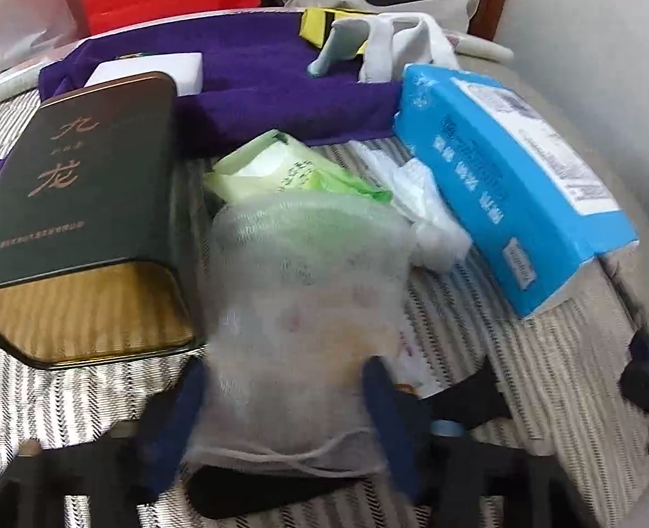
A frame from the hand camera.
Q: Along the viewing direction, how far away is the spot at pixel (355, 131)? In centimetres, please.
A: Roughly 21.0 cm from the viewpoint.
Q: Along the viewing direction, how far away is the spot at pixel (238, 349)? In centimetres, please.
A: Roughly 11.6 cm from the viewpoint.
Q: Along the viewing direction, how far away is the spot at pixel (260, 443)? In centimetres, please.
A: Roughly 10.1 cm from the viewpoint.
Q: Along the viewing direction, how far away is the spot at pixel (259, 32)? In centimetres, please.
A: Roughly 29.0 cm from the viewpoint.
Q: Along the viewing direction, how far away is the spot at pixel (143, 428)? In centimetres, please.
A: Roughly 6.8 cm from the viewpoint.
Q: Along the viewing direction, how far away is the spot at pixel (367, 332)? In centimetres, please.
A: Roughly 12.8 cm from the viewpoint.
